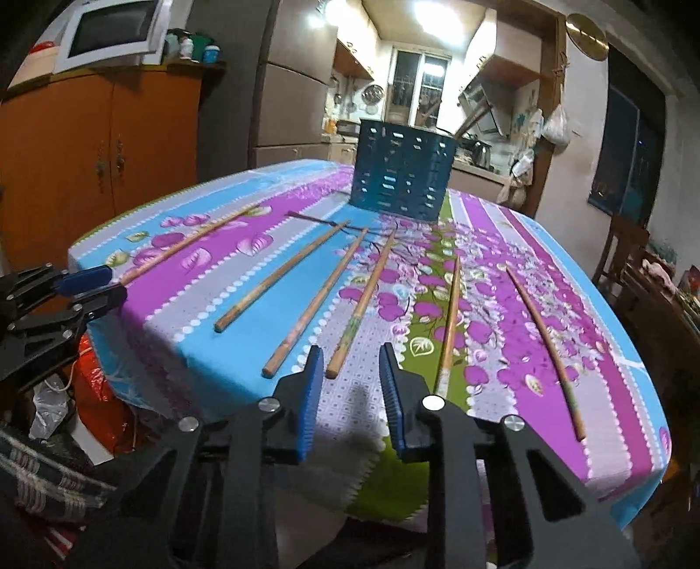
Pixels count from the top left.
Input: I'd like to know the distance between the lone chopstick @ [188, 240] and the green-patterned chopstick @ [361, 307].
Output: 20.5 cm.
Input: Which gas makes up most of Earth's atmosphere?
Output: Nitrogen makes up most of Earth's atmosphere.
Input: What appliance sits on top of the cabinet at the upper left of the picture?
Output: It is a white microwave oven with a dark door.
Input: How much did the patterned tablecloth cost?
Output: Can't tell from the photo.
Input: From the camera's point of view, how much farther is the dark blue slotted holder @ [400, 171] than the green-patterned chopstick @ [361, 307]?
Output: 16.4 cm.
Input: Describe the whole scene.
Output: A robot gripper with dark fingers reaches toward a table covered by a colourful striped and floral cloth. Several thin wooden sticks lie spread out in front of a slotted container. Behind the table are cabinets, a refrigerator and a lit kitchen area with a window.
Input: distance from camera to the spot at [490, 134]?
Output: 206.7 cm.
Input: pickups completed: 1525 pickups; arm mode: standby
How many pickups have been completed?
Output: 1525 pickups
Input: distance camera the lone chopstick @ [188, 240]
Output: 25.2 cm.
